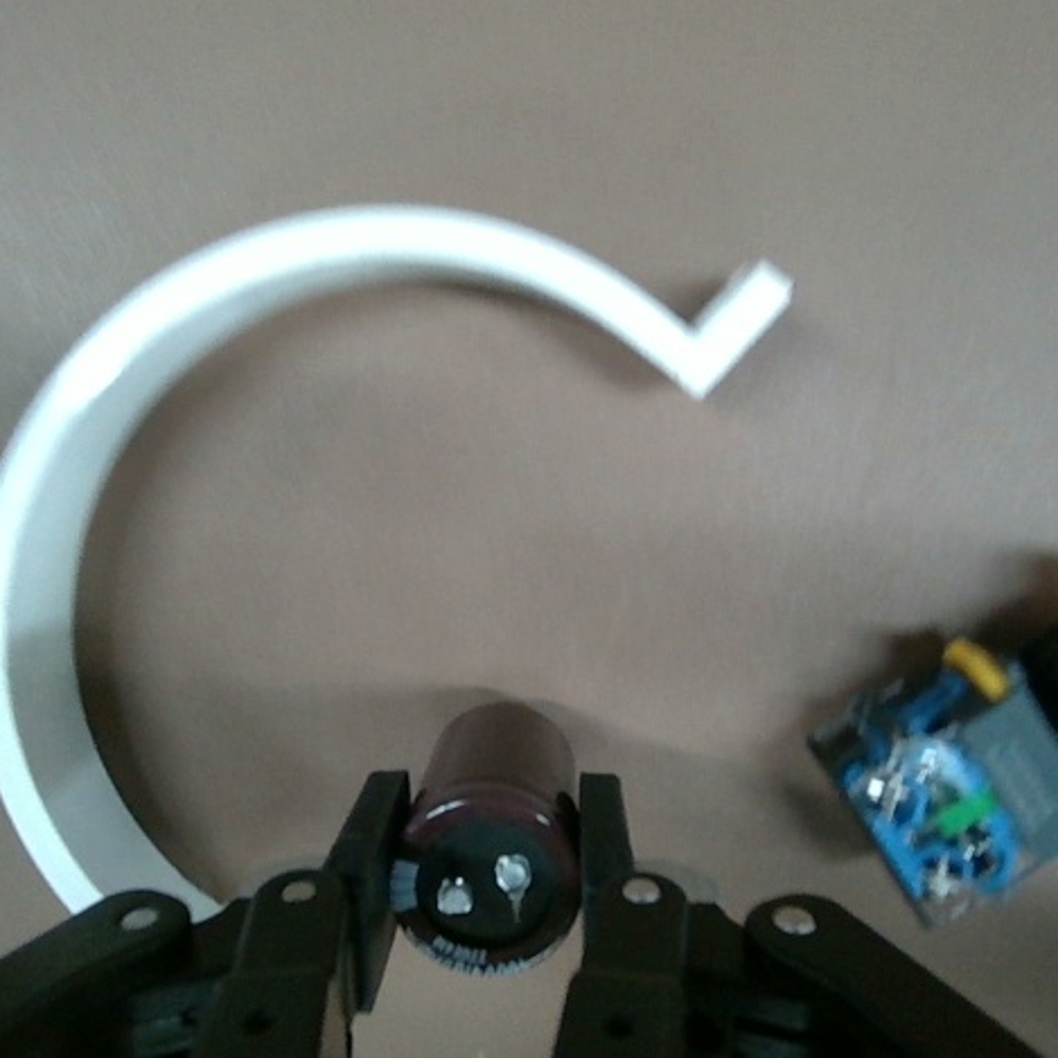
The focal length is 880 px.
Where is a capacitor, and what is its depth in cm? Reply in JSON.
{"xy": [486, 860], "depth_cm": 13.1}
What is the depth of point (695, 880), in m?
0.178
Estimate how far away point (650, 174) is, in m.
0.173
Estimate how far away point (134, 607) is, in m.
0.179
